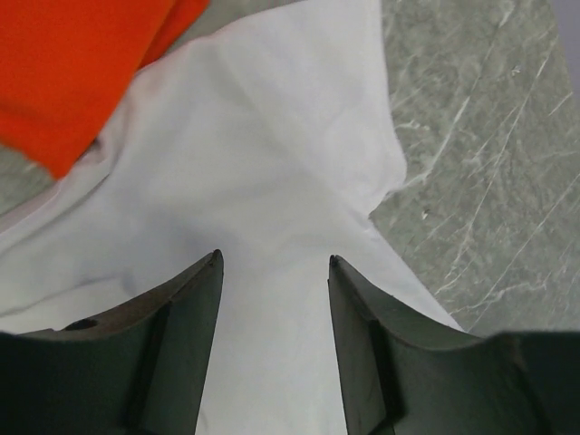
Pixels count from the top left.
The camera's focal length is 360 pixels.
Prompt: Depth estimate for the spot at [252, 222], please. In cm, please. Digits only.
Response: 25.9

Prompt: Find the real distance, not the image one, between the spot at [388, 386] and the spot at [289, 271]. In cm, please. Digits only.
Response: 22.5

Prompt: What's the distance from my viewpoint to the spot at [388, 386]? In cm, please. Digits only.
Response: 6.3

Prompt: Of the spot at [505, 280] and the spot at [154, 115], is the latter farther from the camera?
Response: no

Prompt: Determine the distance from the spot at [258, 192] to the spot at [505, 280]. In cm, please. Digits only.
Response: 41.5

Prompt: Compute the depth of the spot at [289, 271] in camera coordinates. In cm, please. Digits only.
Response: 28.7

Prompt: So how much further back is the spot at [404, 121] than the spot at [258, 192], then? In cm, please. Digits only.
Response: 6.2

